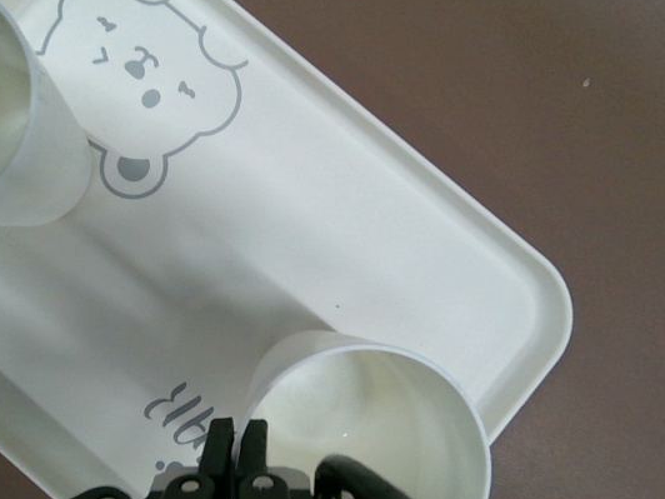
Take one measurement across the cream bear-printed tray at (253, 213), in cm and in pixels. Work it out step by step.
True size ~ 22.6 cm
Opposite edges: (30, 474), (342, 92)
Size in the image = sqrt((342 - 30)**2 + (474 - 92)**2) = 493 px
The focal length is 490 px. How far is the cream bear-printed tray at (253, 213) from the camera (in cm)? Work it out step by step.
Depth = focal length * true size / size in the image = 490 * 22.6 / 493 = 22.5 cm
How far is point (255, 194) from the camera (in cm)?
22.9
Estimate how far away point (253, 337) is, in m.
0.223
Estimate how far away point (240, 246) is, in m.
0.227
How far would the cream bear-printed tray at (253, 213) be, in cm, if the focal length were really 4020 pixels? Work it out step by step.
Depth = focal length * true size / size in the image = 4020 * 22.6 / 493 = 184.3 cm
